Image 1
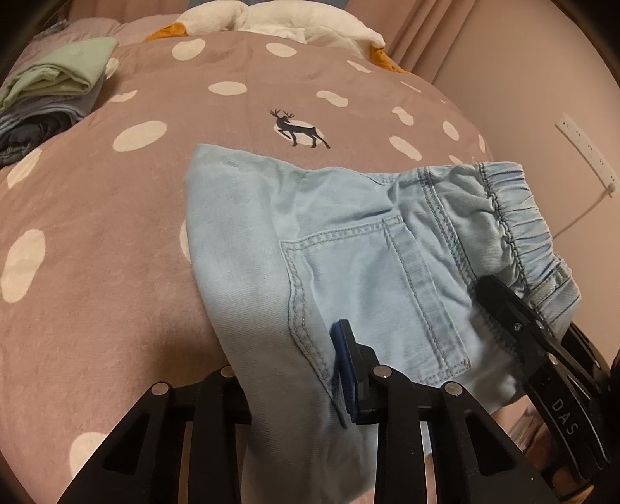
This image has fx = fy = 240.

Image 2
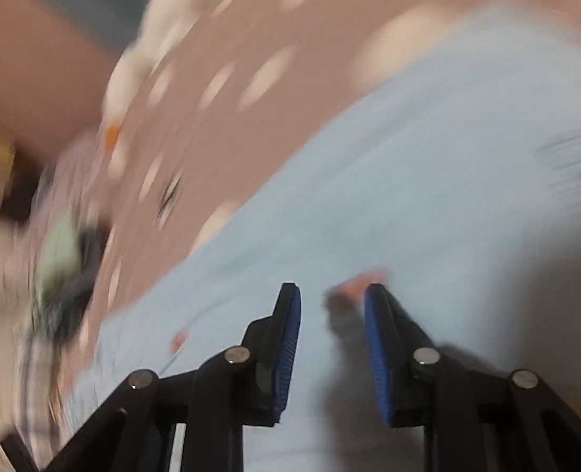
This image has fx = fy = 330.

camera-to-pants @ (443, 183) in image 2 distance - 5 inches
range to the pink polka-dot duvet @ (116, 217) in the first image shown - 5 inches
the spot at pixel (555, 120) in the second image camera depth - 4 inches
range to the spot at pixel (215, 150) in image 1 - 5 inches
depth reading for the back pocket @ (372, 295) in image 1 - 6 inches
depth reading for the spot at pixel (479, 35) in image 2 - 5 inches
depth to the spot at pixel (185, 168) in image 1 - 7 inches
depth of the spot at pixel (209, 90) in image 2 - 19 inches
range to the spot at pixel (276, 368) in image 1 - 3 inches
